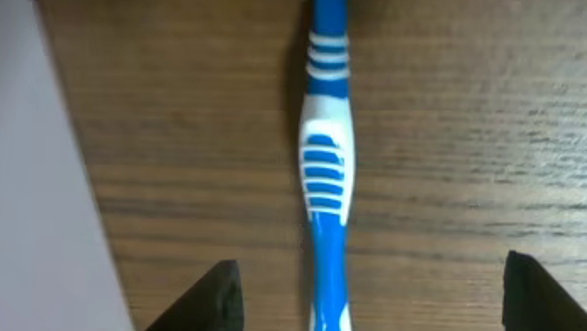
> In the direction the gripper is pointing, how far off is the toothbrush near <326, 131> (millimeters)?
Approx. 45 millimeters.
